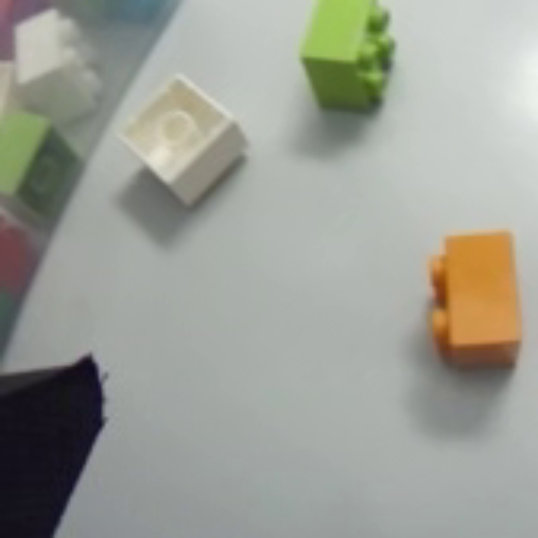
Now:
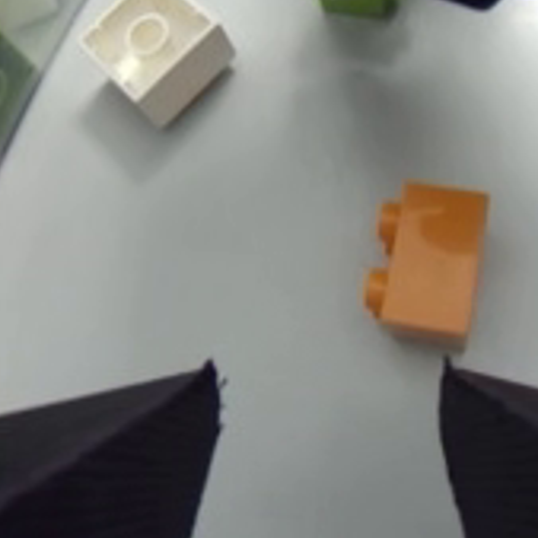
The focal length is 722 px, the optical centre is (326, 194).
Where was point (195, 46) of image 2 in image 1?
[216, 138]
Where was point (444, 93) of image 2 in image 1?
[421, 171]
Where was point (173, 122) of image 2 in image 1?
[198, 202]
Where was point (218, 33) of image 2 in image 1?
[233, 127]
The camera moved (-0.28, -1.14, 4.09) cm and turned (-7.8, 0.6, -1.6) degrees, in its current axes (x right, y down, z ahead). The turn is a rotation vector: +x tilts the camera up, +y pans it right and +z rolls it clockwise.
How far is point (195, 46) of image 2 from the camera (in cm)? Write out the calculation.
In image 1: (216, 138)
Lens distortion: small
Corrected for the turn = (216, 138) rotated by (7.8, -0.6, 1.6) degrees = (209, 34)
Shift in x = 209 - 195 = 14 px
Pixels from centre = 209 - 326 = -117 px
Depth = (focal length * move right - pixels from centre * move ahead) / shift = (722 * (-0.28) - (-117) * 4.09) / 14 = (-202.16 - (-478.53)) / 14 = 276.37 / 14 = 19.7 cm
